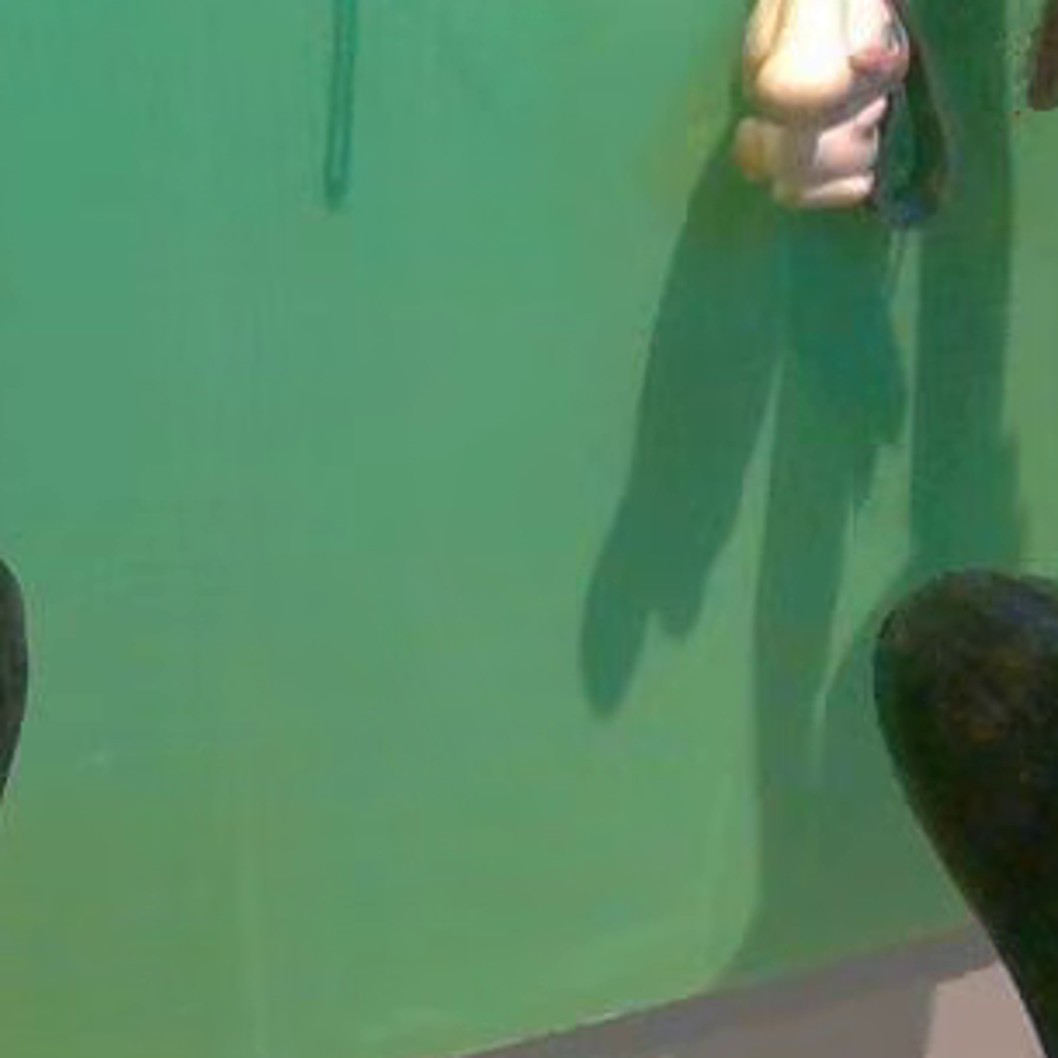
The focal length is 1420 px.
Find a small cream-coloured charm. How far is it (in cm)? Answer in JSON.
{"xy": [827, 46], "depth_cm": 23.3}
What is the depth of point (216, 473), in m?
0.275
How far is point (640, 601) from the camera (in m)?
0.325
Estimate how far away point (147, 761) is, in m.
0.306
